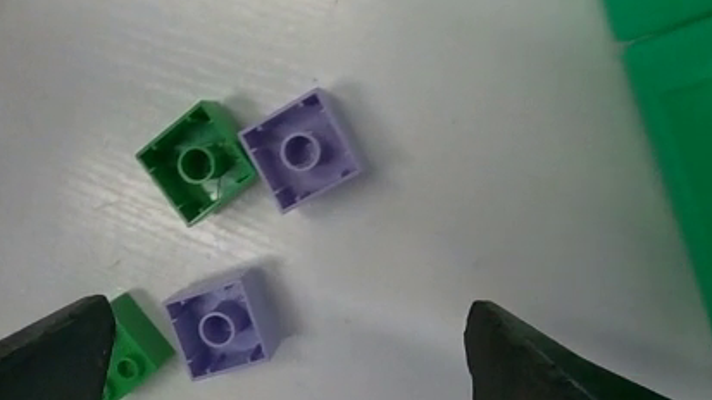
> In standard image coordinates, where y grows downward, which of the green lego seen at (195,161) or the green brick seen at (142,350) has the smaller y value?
The green lego.
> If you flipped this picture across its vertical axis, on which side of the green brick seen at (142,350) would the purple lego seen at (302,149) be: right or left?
Left.
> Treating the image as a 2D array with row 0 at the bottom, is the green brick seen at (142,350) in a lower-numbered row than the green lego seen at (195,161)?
Yes.
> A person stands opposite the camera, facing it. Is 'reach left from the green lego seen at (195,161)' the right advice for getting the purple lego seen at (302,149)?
Yes.
